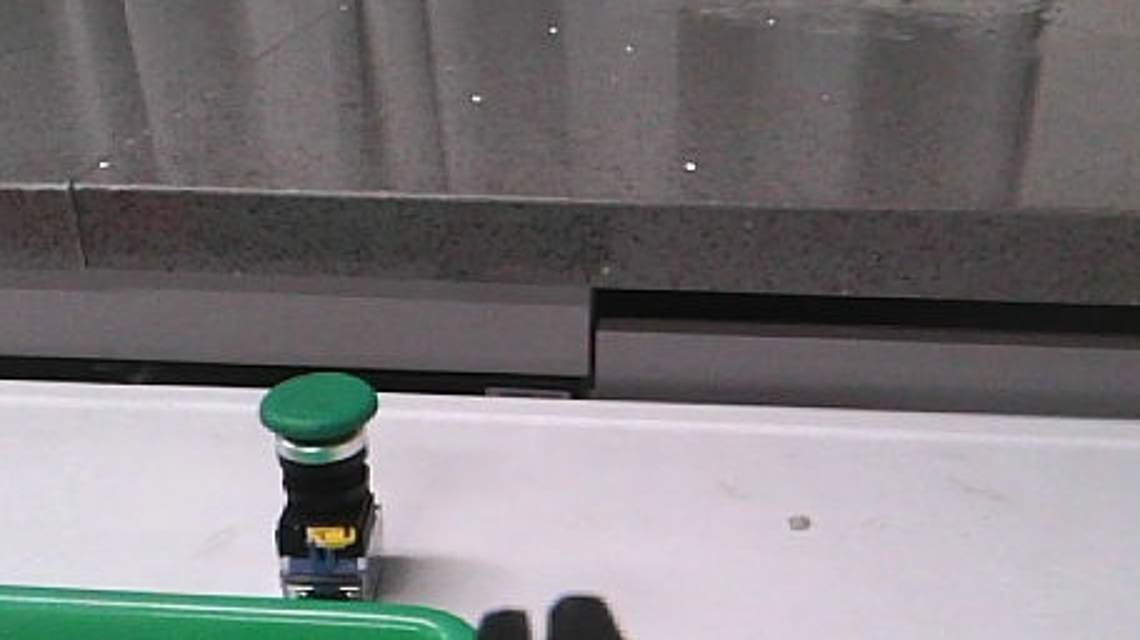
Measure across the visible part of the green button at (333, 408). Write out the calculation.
True span ≈ 3.7 cm
Edge pixels: (261, 408), (376, 408)
Span in pixels = 376 - 261 = 115 px
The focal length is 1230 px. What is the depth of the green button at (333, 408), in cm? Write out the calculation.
Distance from the camera = focal length * true span / span in pixels = 1230 * 3.7 / 115 = 39.6 cm
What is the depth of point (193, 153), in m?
0.57
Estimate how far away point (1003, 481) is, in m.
0.49
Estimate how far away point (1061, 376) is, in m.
0.54
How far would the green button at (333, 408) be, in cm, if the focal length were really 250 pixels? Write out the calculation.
Distance from the camera = focal length * true span / span in pixels = 250 * 3.7 / 115 = 8.0 cm
